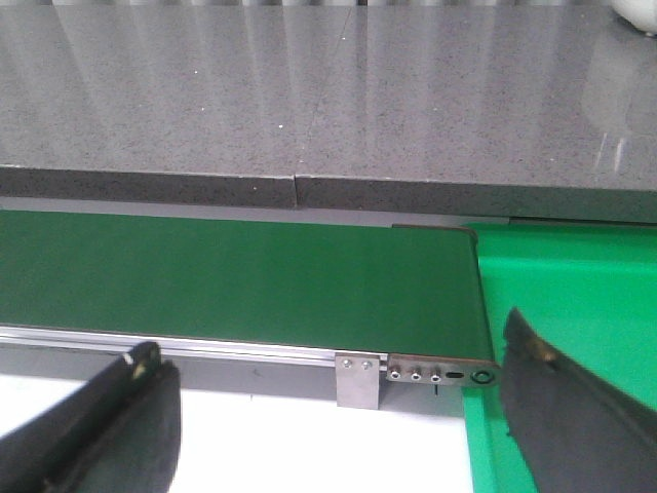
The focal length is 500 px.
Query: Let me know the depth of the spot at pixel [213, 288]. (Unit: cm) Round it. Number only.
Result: 43
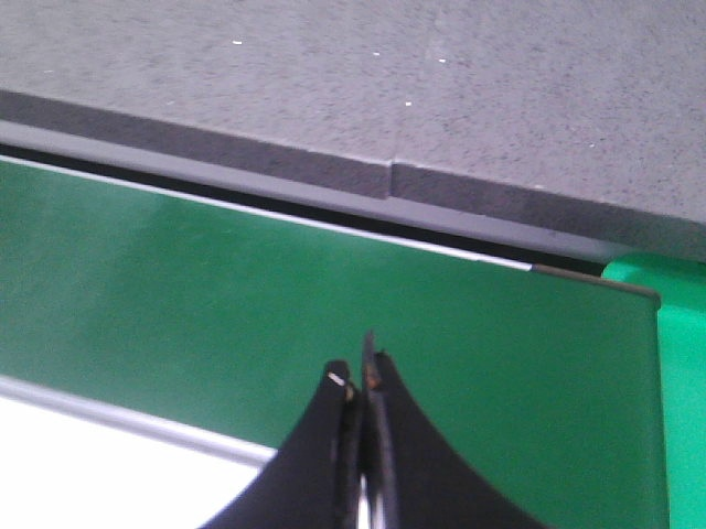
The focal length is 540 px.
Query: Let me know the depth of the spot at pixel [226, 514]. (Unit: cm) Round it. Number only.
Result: 6
